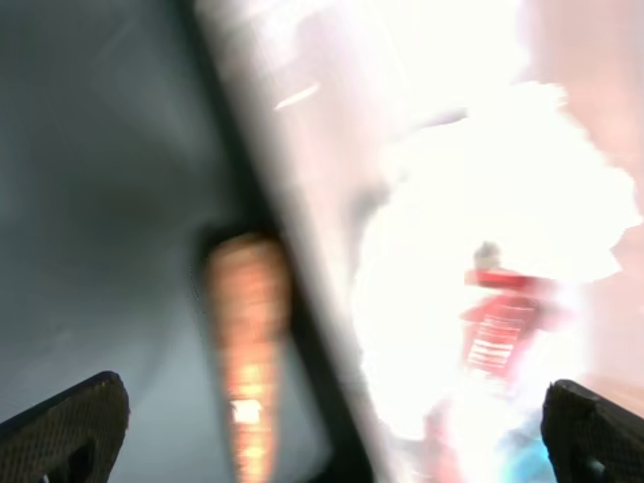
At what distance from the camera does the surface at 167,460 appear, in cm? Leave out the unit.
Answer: 19.3
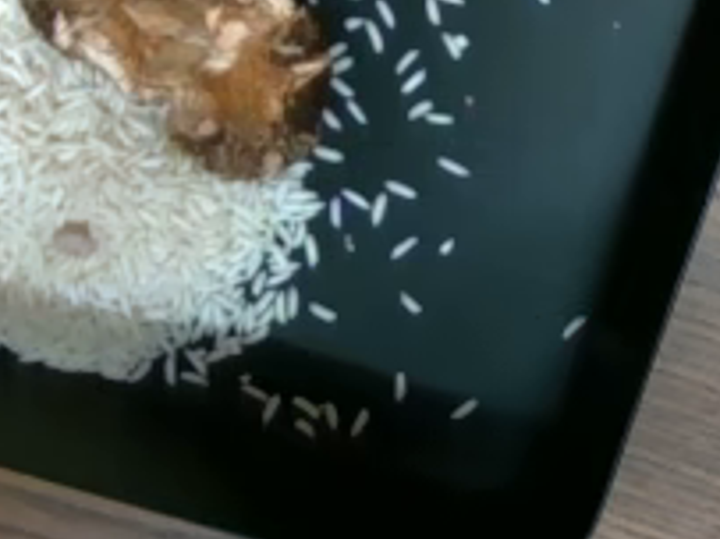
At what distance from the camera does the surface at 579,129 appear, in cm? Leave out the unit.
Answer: 25.1
